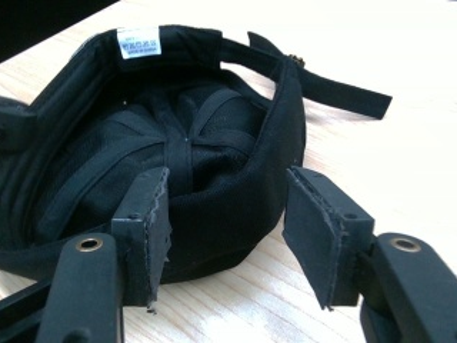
How long is it, the white tag? Answer in inches. Just the number.
1
Would a 2 inches slot accommodate the white tag widthwise?
yes
Report the depth value at the white tag. Answer in inches. Just the number.
8
